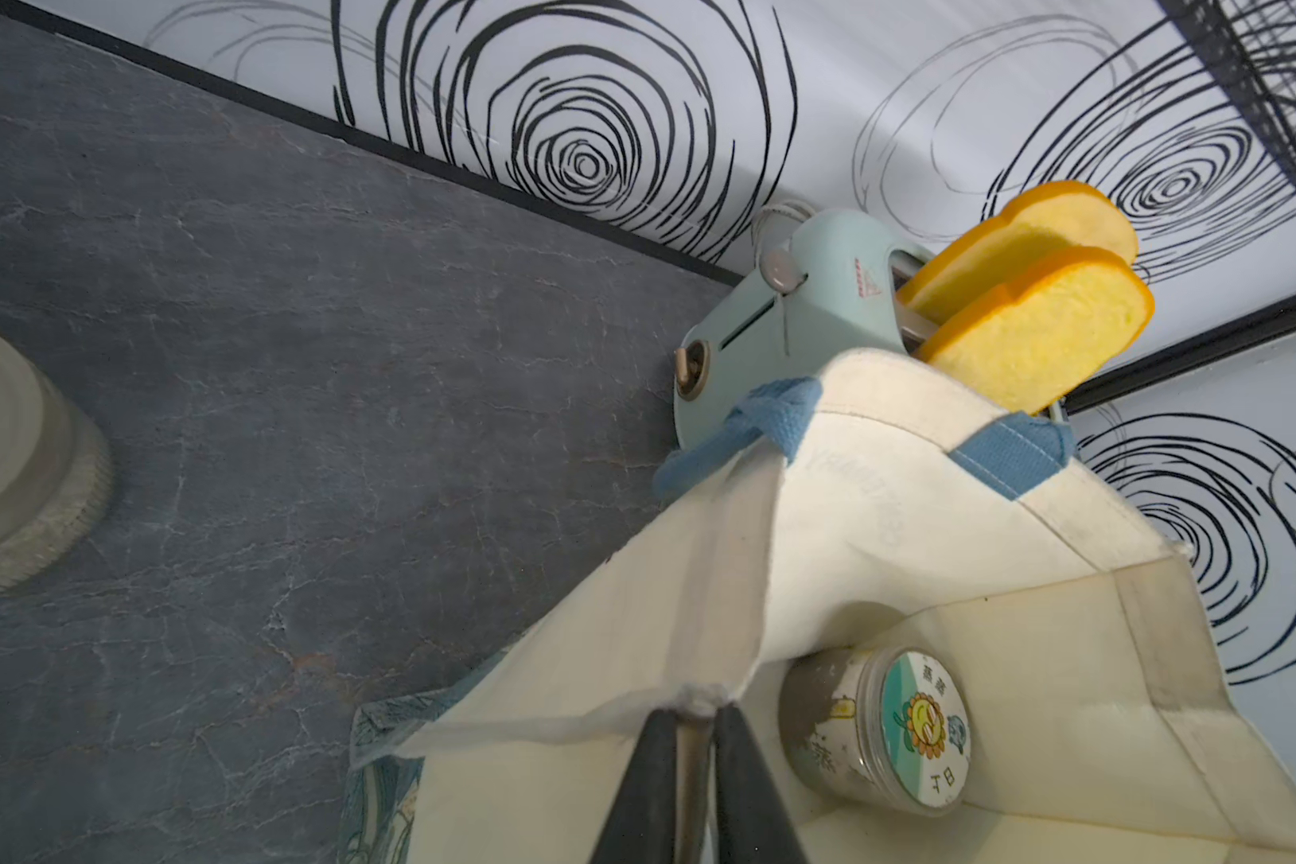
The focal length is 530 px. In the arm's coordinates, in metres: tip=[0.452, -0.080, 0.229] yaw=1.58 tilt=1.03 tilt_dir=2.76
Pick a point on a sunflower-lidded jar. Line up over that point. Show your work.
Sunflower-lidded jar: pixel (869, 711)
Where the gripper would land: (454, 710)
Offset right in the picture ≈ 0.207 m
Offset up in the picture ≈ -0.001 m
Picture right, in the arm's axes = (cos(yaw), sin(yaw)) = (cos(1.58), sin(1.58)) = (-0.009, 1.000)
Picture up, in the arm's axes = (-sin(yaw), cos(yaw)) = (-1.000, -0.009)
Move = offset right × picture right + offset up × picture up = 0.207 × (-0.009, 1.000) + (-0.001) × (-1.000, -0.009) = (-0.001, 0.207) m
New position = tip + move = (0.452, -0.080) + (-0.001, 0.207) = (0.451, 0.127) m
Length of the move = √((-0.001)² + 0.207²) = 0.207 m
Already lined up (within 0.02 m)? 0.207 ≥ 0.02, so no
